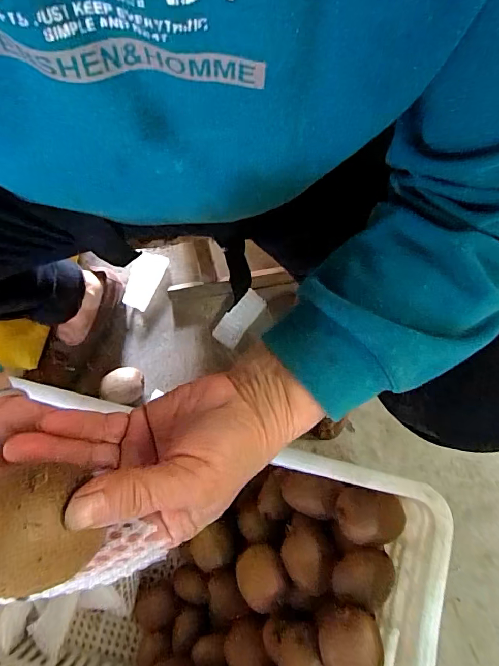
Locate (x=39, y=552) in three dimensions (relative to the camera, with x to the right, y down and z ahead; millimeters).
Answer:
(-84, 88, 163)

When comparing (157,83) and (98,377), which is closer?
(157,83)

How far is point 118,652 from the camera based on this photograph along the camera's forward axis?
1.785 ft

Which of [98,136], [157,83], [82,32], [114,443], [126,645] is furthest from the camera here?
[126,645]

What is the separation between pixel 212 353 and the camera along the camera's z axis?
0.651 metres

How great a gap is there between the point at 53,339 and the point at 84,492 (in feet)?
1.627

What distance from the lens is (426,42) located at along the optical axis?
16.0cm

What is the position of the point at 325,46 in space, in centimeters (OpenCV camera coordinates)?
(3.1, -11.6, 16.5)

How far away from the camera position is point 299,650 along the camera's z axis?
37.5 cm

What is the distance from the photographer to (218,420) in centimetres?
21.5

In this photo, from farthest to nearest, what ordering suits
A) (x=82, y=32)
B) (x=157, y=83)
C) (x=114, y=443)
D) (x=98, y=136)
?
(x=114, y=443) > (x=98, y=136) > (x=157, y=83) > (x=82, y=32)

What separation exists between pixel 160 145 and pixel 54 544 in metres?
0.193

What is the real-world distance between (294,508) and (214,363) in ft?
0.848

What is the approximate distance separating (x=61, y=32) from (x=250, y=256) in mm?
534

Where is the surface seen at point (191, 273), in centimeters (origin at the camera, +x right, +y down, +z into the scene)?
(-9.8, -10.1, 68.9)

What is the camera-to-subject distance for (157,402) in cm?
25.2

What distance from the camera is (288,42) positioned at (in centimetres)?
15.9

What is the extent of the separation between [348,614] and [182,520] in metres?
0.251

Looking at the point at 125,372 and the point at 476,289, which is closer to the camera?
the point at 476,289

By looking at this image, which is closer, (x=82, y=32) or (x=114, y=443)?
(x=82, y=32)

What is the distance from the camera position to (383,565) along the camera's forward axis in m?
0.385

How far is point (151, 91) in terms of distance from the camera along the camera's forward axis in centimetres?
18.4

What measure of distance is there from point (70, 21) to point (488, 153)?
7.44 inches
